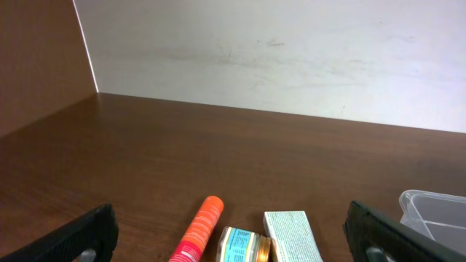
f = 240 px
between the box located at (292, 236) and the jar, the one closer to the fingertips is the jar.
In this photo, the way the box located at (292, 236) must go, left or right, to reach the orange tube is left.
